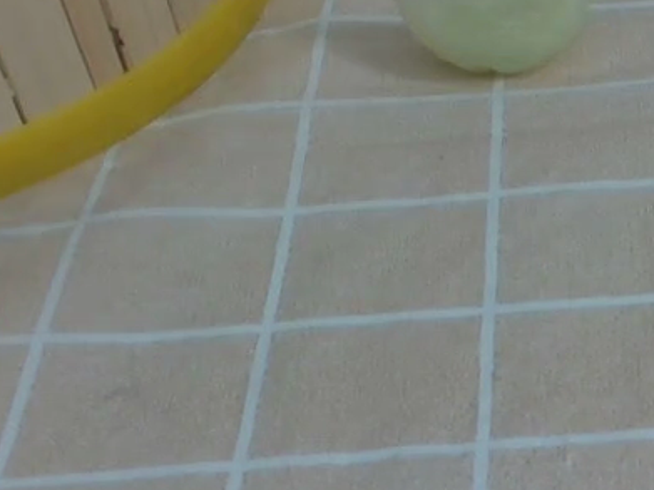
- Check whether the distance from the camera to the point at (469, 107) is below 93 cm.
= yes
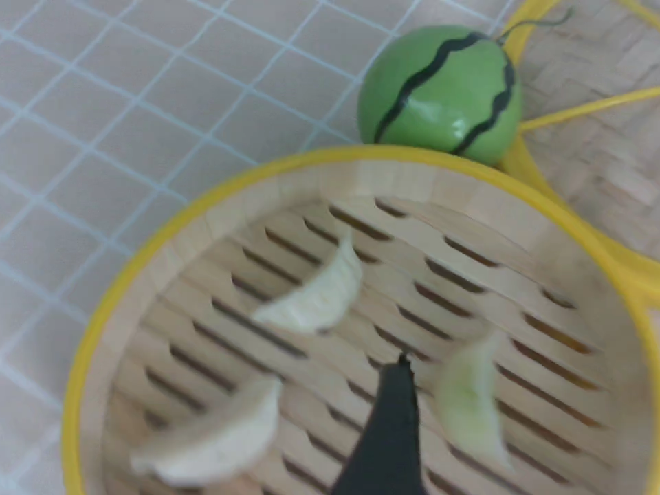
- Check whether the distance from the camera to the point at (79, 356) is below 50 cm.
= yes
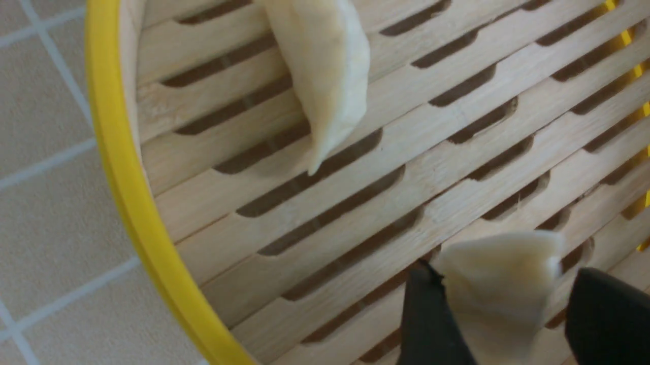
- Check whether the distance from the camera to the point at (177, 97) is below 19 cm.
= yes
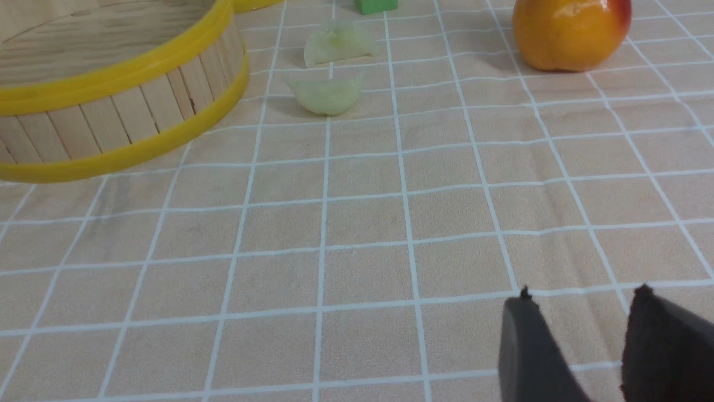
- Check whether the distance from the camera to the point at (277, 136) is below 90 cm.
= yes
